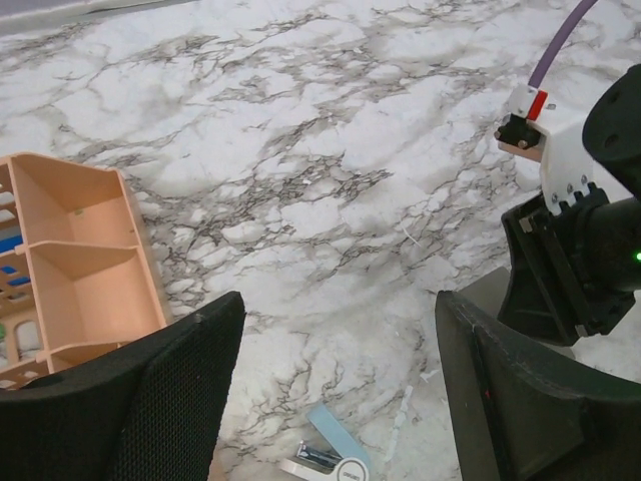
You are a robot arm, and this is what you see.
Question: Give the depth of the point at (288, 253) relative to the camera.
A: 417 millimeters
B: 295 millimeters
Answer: A

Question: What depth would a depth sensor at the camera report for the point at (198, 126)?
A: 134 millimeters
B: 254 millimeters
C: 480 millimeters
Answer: C

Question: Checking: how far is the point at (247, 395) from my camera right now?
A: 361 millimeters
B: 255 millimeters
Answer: A

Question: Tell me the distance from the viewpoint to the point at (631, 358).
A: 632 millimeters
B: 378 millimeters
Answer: B

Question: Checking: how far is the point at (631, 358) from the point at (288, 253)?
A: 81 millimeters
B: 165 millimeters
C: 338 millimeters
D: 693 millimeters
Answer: C

